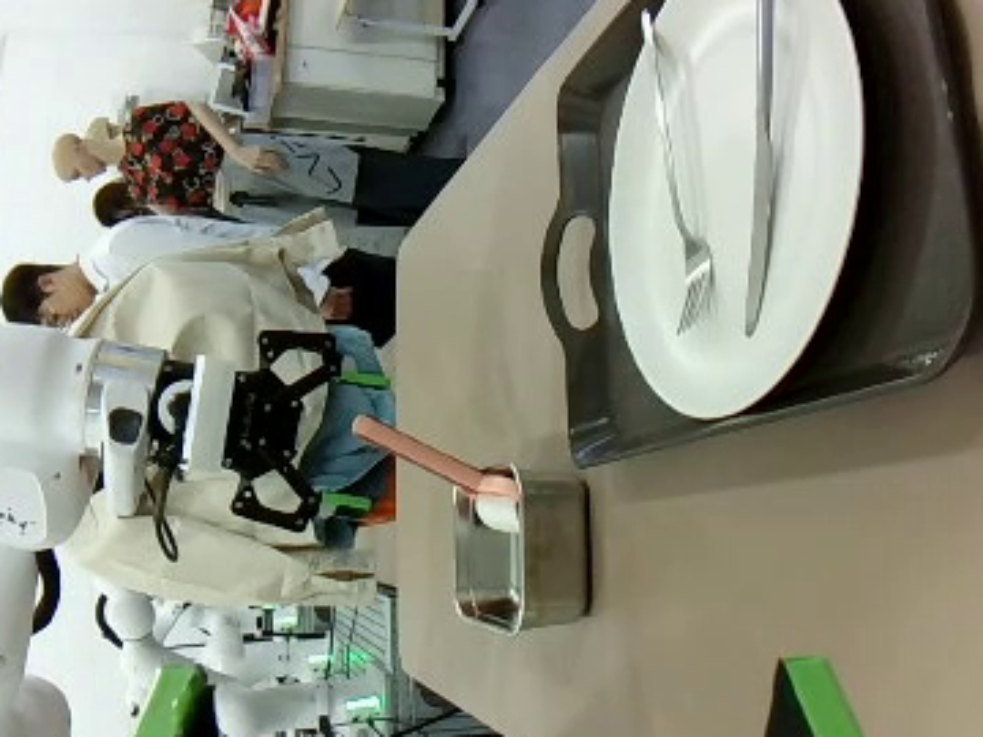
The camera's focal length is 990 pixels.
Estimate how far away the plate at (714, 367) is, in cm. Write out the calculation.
Actual size ≈ 20.9 cm
Opposite edges: (705, 415), (754, 27)
Size in pixels = √((754 - 705)² + (415 - 27)²) = 391 px
Distance = focal length × actual size / size in pixels = 990 × 20.9 / 391 = 52.9 cm
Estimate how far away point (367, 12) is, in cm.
390.6
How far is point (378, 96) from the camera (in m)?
4.00
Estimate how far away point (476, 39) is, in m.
3.72
